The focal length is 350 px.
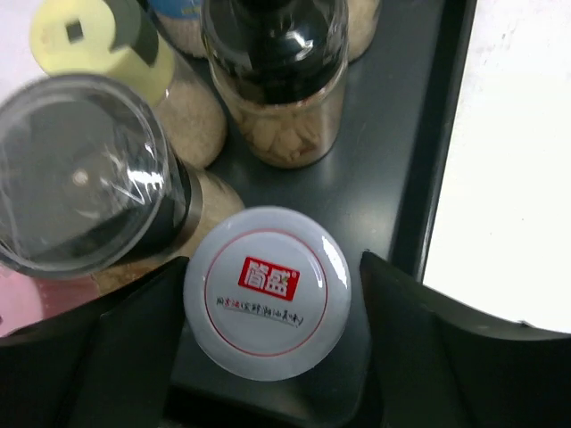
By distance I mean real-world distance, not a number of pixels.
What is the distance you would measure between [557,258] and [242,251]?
0.637 feet

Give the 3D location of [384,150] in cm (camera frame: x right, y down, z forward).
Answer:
(6.3, -4.3, 22.7)

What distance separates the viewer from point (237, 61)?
0.426 ft

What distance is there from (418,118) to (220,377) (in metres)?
0.206

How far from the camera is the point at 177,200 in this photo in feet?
0.372

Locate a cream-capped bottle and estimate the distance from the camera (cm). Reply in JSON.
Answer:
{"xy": [89, 36], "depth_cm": 13.6}

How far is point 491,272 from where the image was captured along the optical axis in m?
0.208

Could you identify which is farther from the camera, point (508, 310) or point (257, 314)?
point (508, 310)

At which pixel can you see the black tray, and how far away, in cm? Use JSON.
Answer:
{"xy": [432, 160], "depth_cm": 21.7}

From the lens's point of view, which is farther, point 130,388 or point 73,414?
point 130,388

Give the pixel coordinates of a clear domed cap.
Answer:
(85, 169)

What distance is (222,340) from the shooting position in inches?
4.82

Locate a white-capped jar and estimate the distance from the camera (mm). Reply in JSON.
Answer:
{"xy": [266, 312], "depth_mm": 122}

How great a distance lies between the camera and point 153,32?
148 millimetres

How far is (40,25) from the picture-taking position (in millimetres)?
139

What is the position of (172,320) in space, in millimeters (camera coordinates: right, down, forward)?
(-40, 37, 123)

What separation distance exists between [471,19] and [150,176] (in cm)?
22.5

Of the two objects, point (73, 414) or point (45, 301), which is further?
point (45, 301)

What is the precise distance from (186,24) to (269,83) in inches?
4.76

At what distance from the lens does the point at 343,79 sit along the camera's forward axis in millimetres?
163

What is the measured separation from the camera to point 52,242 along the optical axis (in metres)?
0.095
